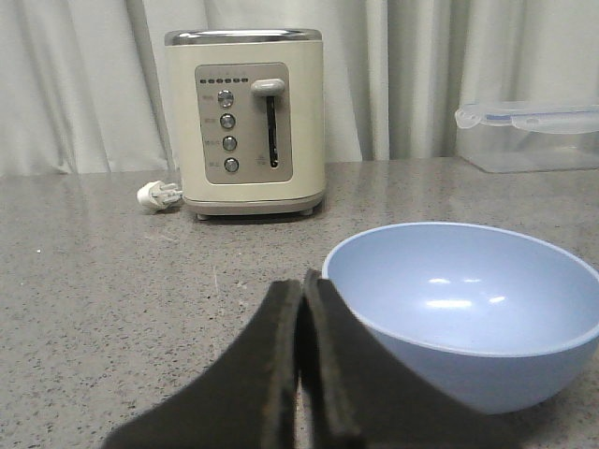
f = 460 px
Seen from the camera, the cream toaster @ (248, 122) lies at a depth of 42.1 cm.
Point (147, 420) lies at a distance from the cream toaster @ (248, 122) of about 37.5 cm.
Of point (535, 280) and point (463, 428), the lower depth value goes to point (463, 428).
In this image, point (144, 106) is behind point (570, 230) by roughly 25.3 cm.
